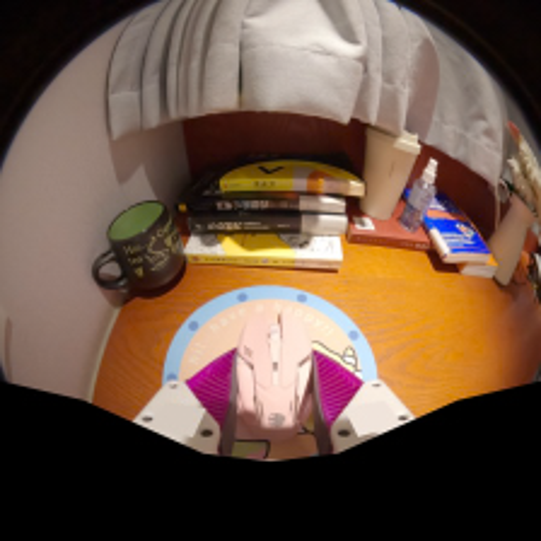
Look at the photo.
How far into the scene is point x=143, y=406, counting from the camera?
15.3 cm
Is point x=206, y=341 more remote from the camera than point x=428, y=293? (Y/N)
N
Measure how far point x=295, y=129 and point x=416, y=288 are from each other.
34.2 cm
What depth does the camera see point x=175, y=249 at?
23.4 cm
